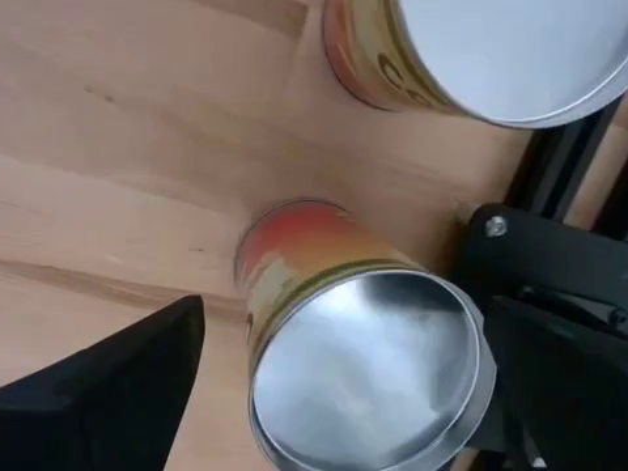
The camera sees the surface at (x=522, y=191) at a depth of 199 mm.
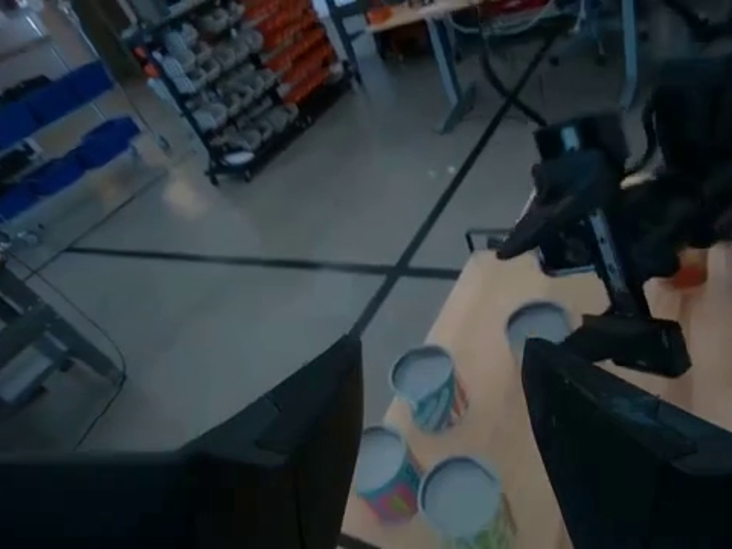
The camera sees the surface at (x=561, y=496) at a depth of 85 mm.
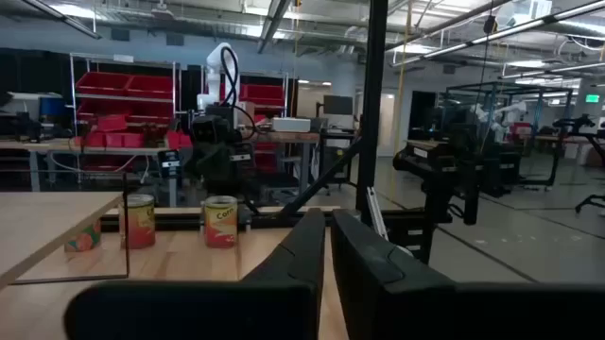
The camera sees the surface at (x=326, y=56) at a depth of 5294 mm.
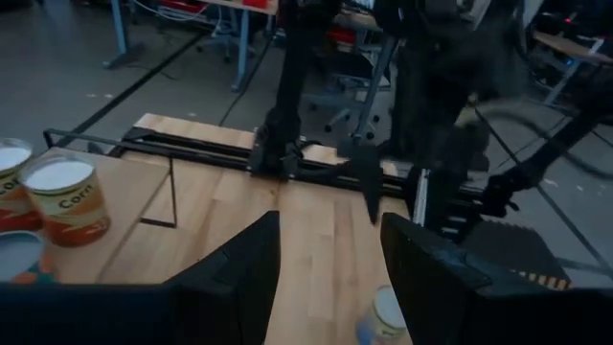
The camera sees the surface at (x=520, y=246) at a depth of 2065 mm.
